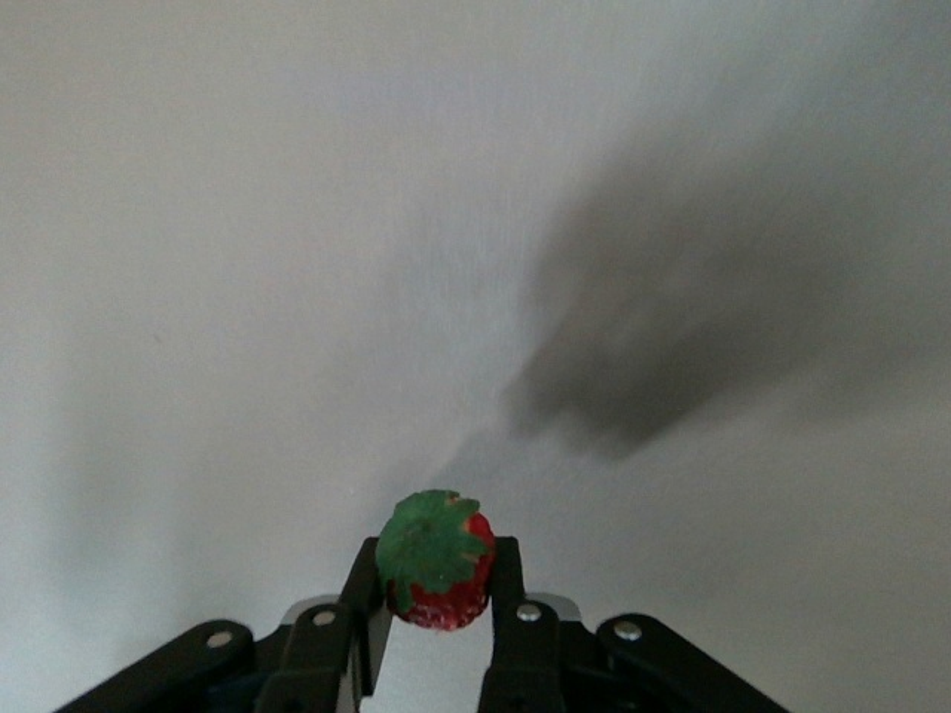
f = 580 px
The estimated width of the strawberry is 29mm.
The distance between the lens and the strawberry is 141mm.
